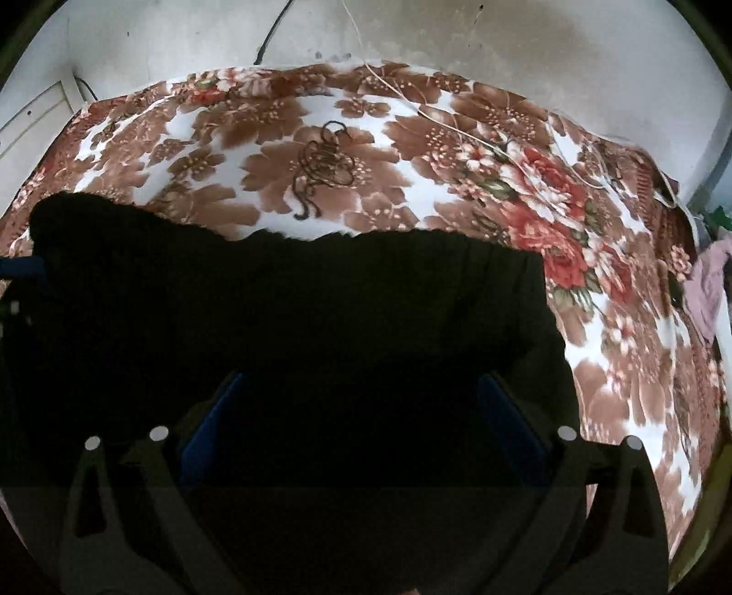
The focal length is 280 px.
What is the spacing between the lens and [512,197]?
0.357 m

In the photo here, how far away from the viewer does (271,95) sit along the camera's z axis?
15.71 inches

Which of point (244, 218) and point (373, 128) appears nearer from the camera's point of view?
point (244, 218)

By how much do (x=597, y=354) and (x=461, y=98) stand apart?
48.7cm

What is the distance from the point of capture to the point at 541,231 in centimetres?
32.8

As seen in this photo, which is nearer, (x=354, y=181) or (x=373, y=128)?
(x=354, y=181)

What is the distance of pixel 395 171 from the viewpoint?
1.149 feet

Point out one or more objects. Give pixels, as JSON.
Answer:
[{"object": "grey wall", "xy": [503, 41]}, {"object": "pale panel", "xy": [32, 123]}, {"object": "dark cable", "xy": [270, 34]}, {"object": "large black garment", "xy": [298, 320]}, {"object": "thin pale cord", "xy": [444, 124]}, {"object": "pinkish cloth", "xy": [705, 293]}]

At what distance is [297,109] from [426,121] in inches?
8.73

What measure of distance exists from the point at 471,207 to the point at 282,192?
0.235m

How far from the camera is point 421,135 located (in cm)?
39.2

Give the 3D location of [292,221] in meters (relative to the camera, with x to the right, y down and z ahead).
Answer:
(-0.075, -0.075, 0.273)

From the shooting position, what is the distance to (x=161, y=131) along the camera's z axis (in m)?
0.351

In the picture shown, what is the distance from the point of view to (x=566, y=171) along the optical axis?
40.4cm

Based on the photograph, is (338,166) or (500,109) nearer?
(338,166)

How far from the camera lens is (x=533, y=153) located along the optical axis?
1.324ft

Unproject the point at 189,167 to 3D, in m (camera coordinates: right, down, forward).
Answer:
(-0.241, -0.174, 0.299)

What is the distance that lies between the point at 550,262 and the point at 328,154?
33.3cm
